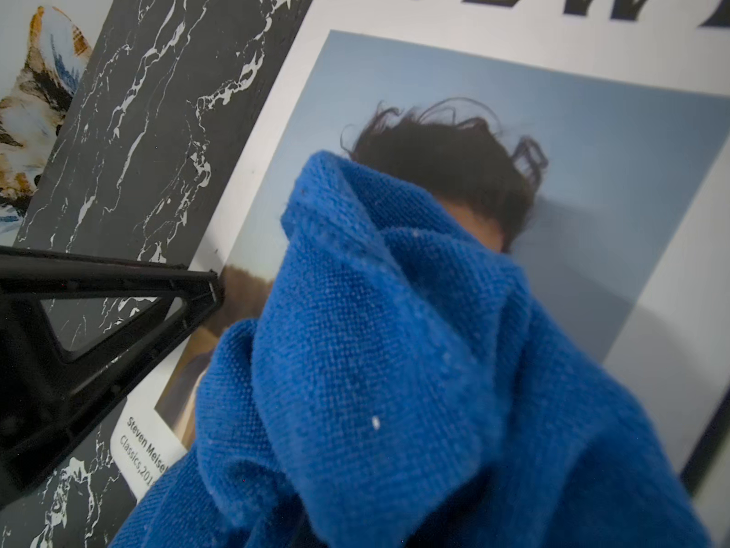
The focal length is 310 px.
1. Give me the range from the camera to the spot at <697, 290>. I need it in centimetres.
8.1 centimetres
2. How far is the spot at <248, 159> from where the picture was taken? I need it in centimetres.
15.7 centimetres
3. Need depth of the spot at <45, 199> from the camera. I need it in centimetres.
26.8 centimetres
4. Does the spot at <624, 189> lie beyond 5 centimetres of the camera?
Yes
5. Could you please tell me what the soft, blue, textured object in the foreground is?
A cloth towel
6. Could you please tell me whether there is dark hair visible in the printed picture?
Yes, there is.
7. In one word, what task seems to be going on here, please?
Wiping
